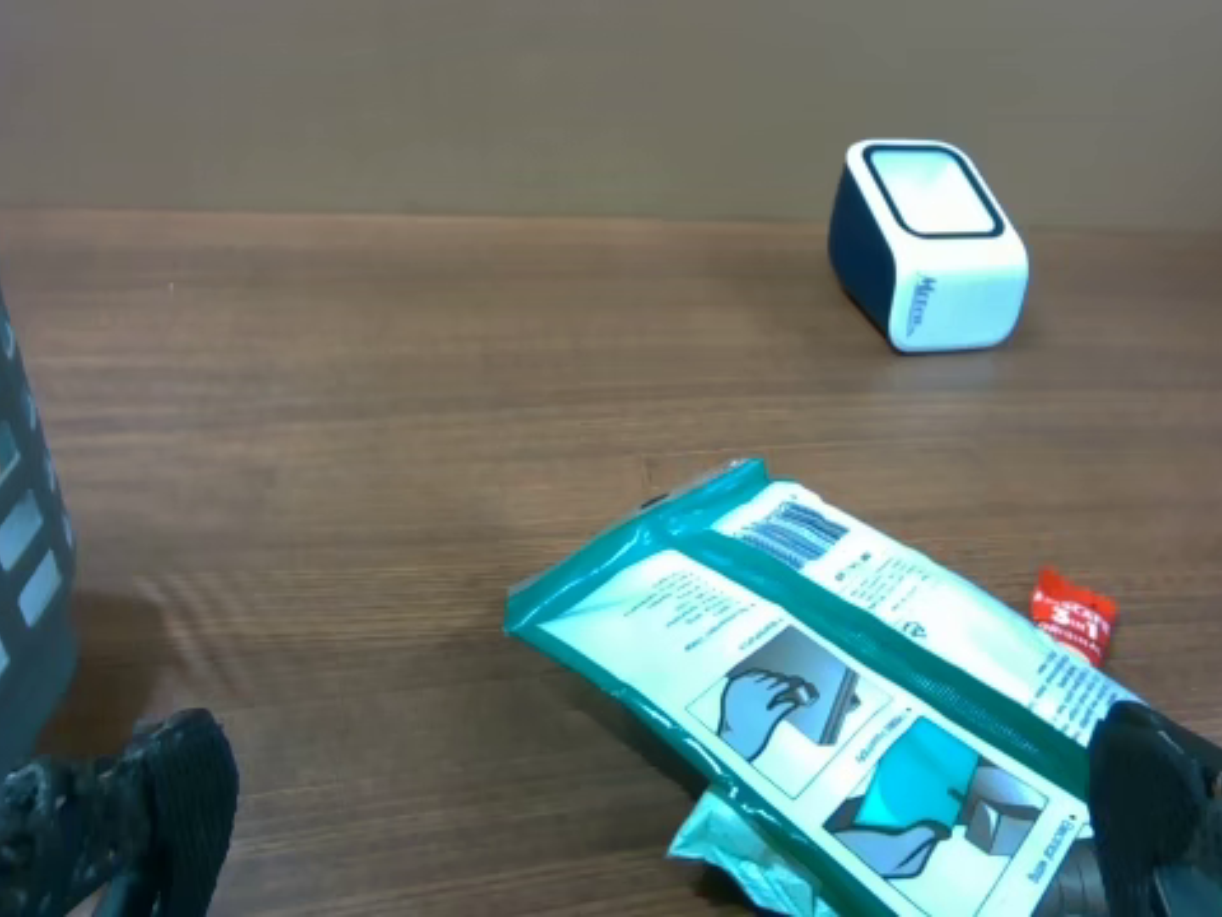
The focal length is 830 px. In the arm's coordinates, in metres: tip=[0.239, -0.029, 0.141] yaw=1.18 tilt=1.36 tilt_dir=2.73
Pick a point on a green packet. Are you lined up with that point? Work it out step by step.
Green packet: pixel (856, 717)
Where the gripper would land if lowered vertically: below the picture
Offset right in the picture ≈ 0.066 m
Offset up in the picture ≈ 0.086 m
Picture right, in the arm's axes = (cos(yaw), sin(yaw)) = (cos(1.18), sin(1.18)) = (0.381, 0.925)
Picture up, in the arm's axes = (-sin(yaw), cos(yaw)) = (-0.925, 0.381)
Move = offset right × picture right + offset up × picture up = 0.066 × (0.381, 0.925) + 0.086 × (-0.925, 0.381) = (-0.054, 0.094) m
Target = tip + move = (0.239, -0.029) + (-0.054, 0.094) = (0.185, 0.065) m
Distance to move = √((-0.054)² + 0.094²) = 0.108 m
Lined up (within 0.02 m)? 0.108 ≥ 0.02, so no
